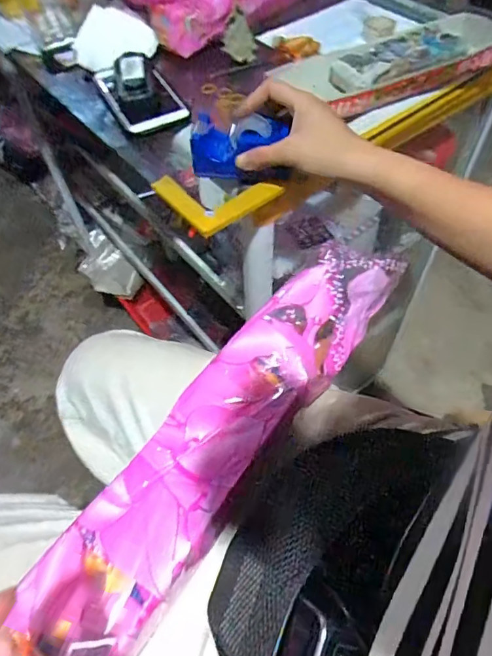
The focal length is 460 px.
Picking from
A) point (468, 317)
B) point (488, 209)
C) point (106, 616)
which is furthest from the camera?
point (468, 317)

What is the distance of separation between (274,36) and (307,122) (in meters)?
0.330

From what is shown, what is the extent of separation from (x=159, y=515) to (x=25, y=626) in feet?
0.359

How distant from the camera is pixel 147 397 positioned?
1.588 feet

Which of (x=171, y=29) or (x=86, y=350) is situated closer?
(x=86, y=350)

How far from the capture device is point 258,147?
1.466 ft

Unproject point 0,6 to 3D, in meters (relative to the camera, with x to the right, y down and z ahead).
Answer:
(-0.383, -0.501, 0.719)

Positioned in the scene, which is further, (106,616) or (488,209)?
(488,209)

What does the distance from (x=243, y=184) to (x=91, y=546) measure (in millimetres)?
371

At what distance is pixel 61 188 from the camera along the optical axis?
1.580 m

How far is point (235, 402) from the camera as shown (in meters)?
0.373

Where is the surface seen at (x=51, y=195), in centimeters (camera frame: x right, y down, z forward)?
(-81.8, -55.7, 193.5)

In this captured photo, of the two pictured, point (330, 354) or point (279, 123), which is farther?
point (279, 123)

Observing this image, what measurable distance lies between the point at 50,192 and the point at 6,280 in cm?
41.4

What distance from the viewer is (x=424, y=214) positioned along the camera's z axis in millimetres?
414

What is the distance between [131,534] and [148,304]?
1205mm

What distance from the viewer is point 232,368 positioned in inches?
15.02

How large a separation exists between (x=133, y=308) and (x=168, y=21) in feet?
3.169

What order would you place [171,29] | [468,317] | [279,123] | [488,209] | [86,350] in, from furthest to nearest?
1. [468,317]
2. [171,29]
3. [86,350]
4. [279,123]
5. [488,209]

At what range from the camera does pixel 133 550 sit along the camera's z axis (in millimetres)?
323

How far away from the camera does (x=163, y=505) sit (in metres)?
0.336

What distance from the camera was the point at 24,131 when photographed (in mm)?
1438

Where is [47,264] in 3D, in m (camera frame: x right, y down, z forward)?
(-0.790, -0.251, 1.831)
